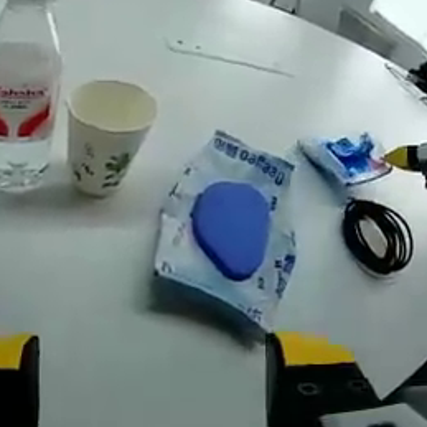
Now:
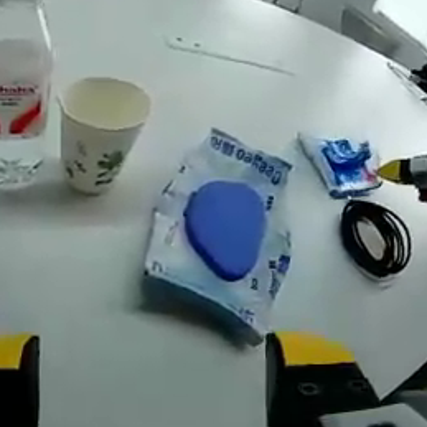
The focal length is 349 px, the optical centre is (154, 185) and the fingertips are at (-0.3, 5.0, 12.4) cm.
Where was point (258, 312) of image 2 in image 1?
[265, 311]
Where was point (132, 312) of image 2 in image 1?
[141, 312]
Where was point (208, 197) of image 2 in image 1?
[214, 197]
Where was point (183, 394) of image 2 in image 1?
[193, 394]
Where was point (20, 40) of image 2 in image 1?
[29, 43]
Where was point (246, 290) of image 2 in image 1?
[253, 290]
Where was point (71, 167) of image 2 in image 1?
[79, 170]
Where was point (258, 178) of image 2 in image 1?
[261, 179]
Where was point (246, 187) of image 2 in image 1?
[250, 187]
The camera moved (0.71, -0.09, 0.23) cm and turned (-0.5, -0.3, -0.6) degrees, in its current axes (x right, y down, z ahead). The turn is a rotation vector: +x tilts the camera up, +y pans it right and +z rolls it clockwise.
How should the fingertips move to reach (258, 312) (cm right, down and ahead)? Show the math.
Same point in image 1: (265, 311)
Lens distortion: too large to triangulate
Estimated depth ≈ 25.2 cm
Right of the camera ≈ 8.1 cm
Down from the camera ≈ 10.0 cm
From the fingertips = (right, down, depth) - fingertips = (8.1, 10.0, 25.2) - (-0.3, 5.0, 12.4) = (8.4, 5.0, 12.8) cm
Between the fingers? no
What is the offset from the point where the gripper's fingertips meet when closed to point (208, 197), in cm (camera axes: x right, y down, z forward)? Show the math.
Same point in image 1: (214, 197)
Lens distortion: small
Corrected for the turn = (214, 197) rotated by (0.5, 0.3, 0.6) degrees = (216, 195)
Parallax in x = 216 - 208 = 8 px, too small to triangulate
Estimated depth ≈ 31.9 cm
Right of the camera = (x - centre x) · depth / focal length = (208 - 154) · 31.9 / 349 = 4.9 cm
Down from the camera = (y - centre y) · depth / focal length = (197 - 185) · 31.9 / 349 = 1.1 cm
From the fingertips = (right, down, depth) - fingertips = (4.9, 1.1, 31.9) - (-0.3, 5.0, 12.4) = (5.2, -3.9, 19.5) cm
Between the fingers? no
